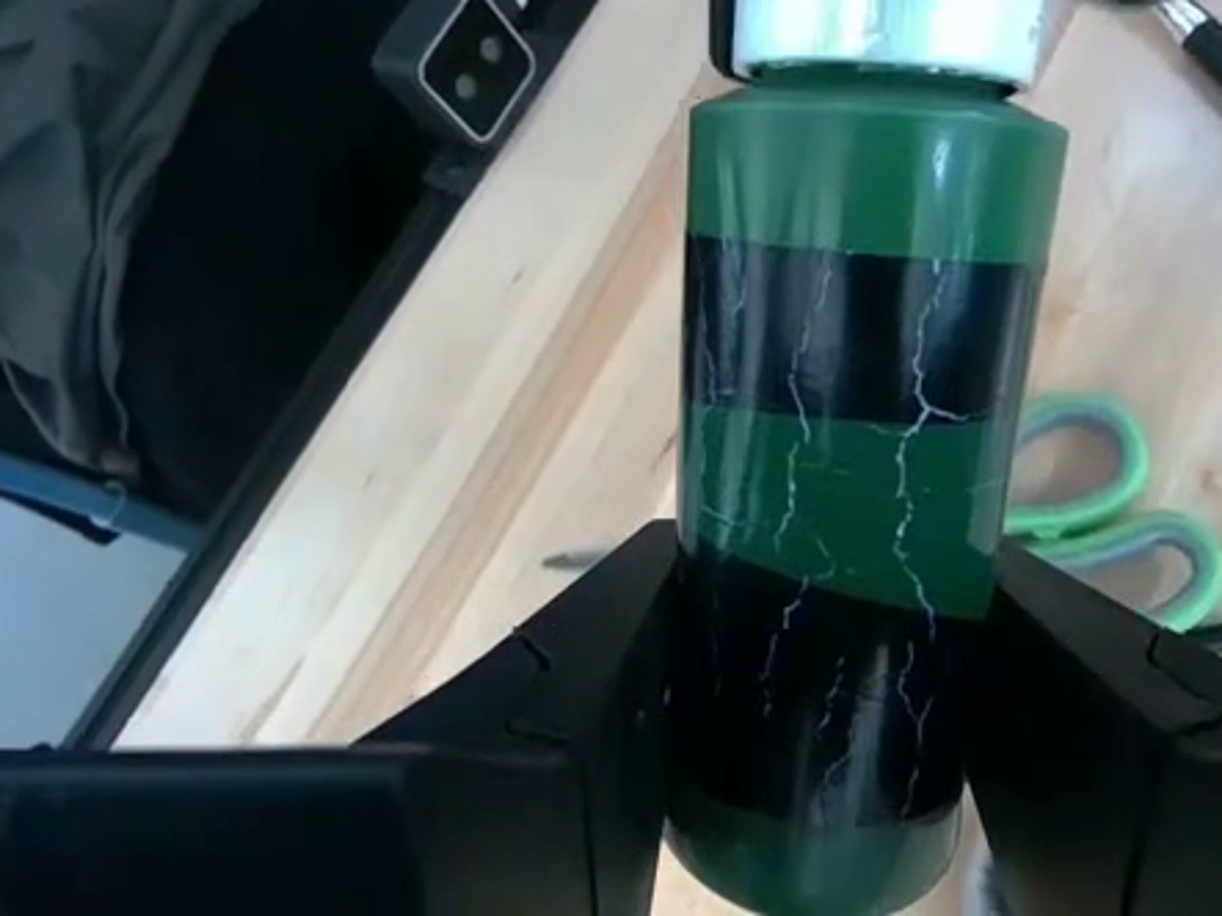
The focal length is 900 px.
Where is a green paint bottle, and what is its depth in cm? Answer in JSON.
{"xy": [875, 175], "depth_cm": 7.1}
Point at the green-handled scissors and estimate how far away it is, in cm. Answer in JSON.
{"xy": [1085, 531], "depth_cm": 24.3}
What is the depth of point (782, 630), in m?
0.080
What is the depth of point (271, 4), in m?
0.663
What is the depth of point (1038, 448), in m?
0.260
